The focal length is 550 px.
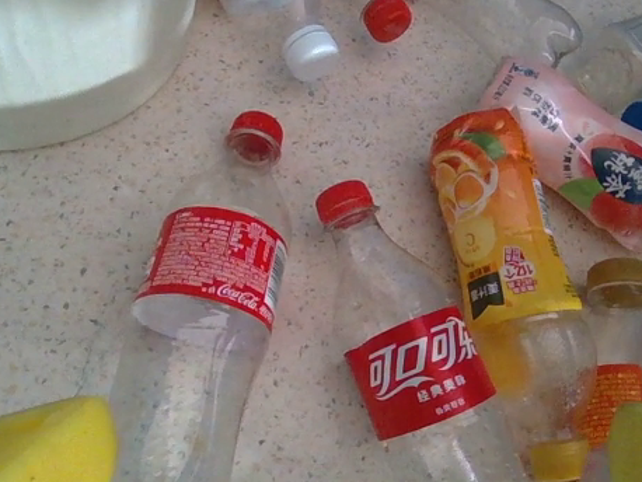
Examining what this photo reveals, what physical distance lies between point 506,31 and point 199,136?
0.234 metres

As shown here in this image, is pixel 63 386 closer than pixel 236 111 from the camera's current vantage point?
Yes

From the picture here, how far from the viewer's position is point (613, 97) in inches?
16.09

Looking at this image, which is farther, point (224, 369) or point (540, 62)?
point (540, 62)

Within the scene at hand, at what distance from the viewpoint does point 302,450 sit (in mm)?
272

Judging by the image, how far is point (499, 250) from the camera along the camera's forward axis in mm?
281

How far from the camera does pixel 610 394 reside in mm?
274

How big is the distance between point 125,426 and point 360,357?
0.352ft

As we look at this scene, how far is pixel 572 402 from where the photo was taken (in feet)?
0.890

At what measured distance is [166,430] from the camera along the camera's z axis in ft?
0.718

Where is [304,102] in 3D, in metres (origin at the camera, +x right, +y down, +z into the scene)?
(-0.010, -0.090, 0.355)

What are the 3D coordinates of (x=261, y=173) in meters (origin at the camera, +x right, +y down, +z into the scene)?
(-0.034, -0.039, 0.317)

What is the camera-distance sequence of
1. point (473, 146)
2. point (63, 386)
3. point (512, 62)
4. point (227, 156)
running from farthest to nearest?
1. point (512, 62)
2. point (227, 156)
3. point (473, 146)
4. point (63, 386)

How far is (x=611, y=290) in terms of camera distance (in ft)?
1.052

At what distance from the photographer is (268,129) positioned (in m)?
0.311

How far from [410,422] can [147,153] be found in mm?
202

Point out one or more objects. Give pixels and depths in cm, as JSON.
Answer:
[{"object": "orange juice bottle", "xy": [499, 245], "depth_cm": 28.1}, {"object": "pink-labelled bottle", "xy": [606, 167], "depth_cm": 33.5}, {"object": "brown-capped bottle", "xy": [625, 356], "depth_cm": 29.4}]

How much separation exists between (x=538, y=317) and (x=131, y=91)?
0.249 metres
